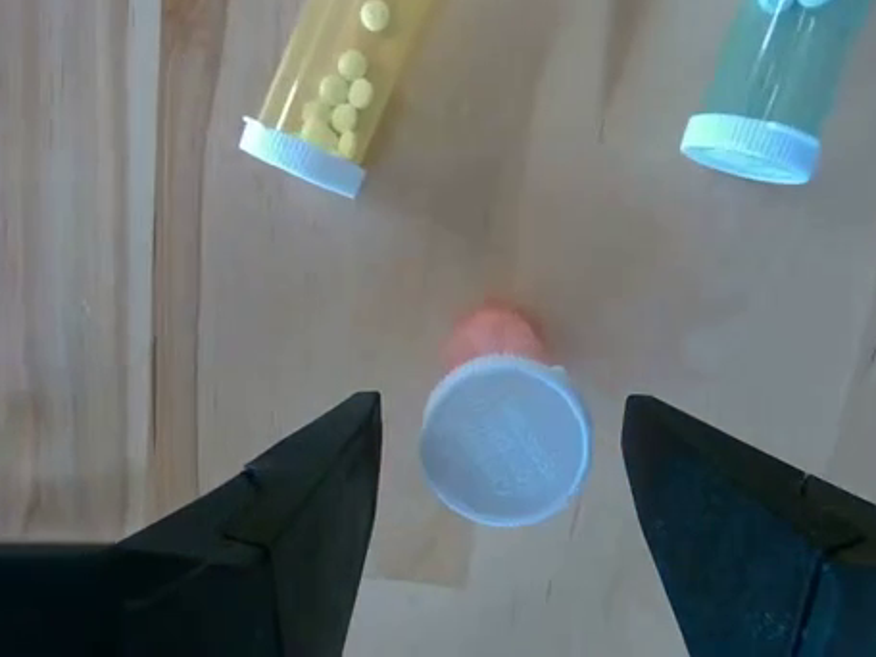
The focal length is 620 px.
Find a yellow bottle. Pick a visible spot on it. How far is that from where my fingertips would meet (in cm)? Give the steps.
Where the fingertips would meet: at (515, 425), depth: about 11.0 cm
Yellow bottle: at (310, 131), depth: about 13.4 cm
Ahead = object depth - fingertip depth = 13.4 - 11.0 = 2.4 cm
Right of the fingertips: about -4.2 cm
Down from the fingertips: about -5.9 cm
Total distance = sqrt(ahead^2 + right^2 + down^2) = sqrt(2.4^2 + (-4.2)^2 + (-5.9)^2) = 7.6 cm
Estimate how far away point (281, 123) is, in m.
0.13
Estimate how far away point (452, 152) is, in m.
0.15
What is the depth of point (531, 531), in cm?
17.1
